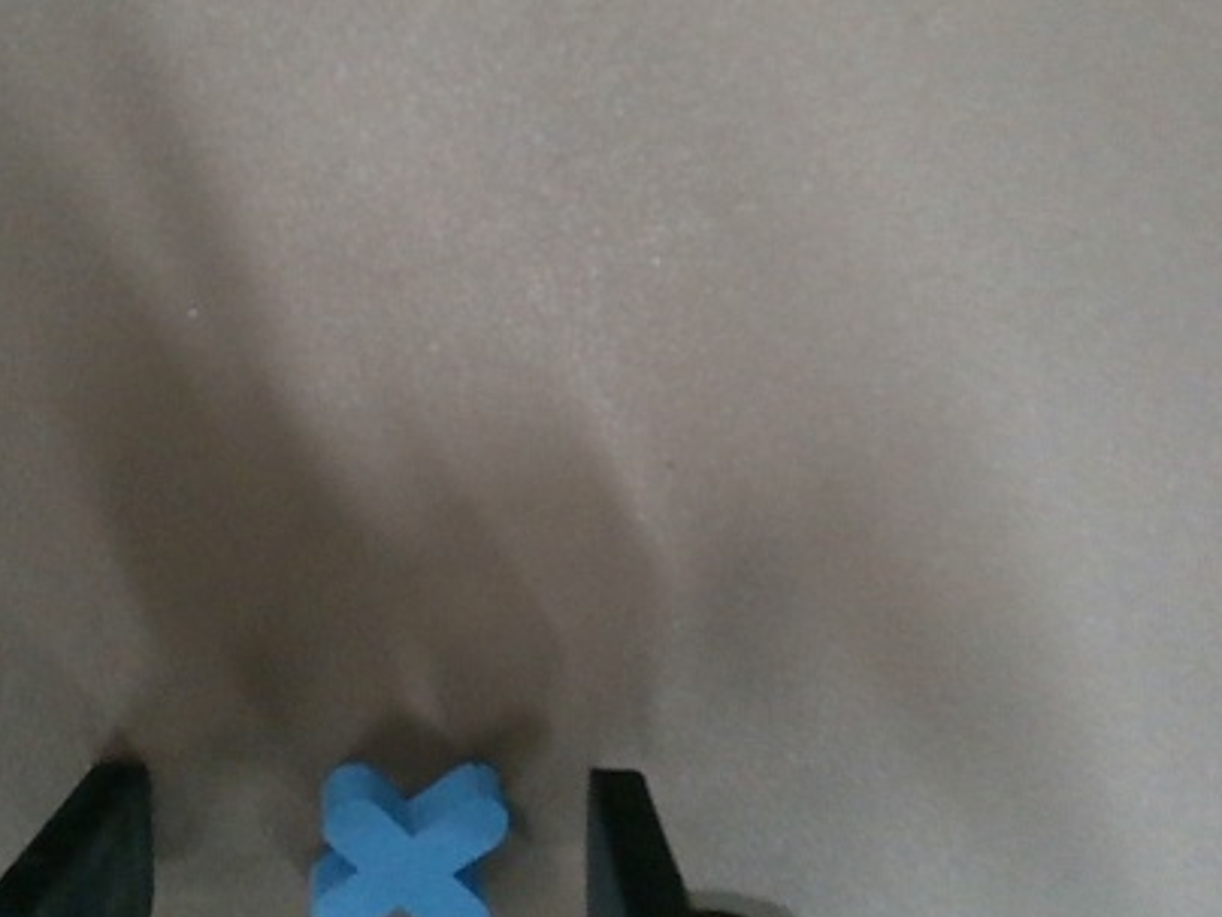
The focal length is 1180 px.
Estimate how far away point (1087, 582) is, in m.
0.162
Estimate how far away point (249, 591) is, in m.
0.144
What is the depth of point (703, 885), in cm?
16.9
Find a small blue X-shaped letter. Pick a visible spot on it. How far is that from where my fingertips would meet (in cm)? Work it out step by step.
Where the fingertips would meet: at (365, 868), depth ~ 16.4 cm
Small blue X-shaped letter: at (409, 854), depth ~ 15.1 cm
Forward = object depth - fingertip depth = 15.1 - 16.4 = -1.3 cm
Right of the fingertips ~ 0.7 cm
Down from the fingertips ~ -0.7 cm
Total distance = sqrt(forward**2 + right**2 + down**2) = sqrt((-1.3)**2 + 0.7**2 + (-0.7)**2) = 1.6 cm
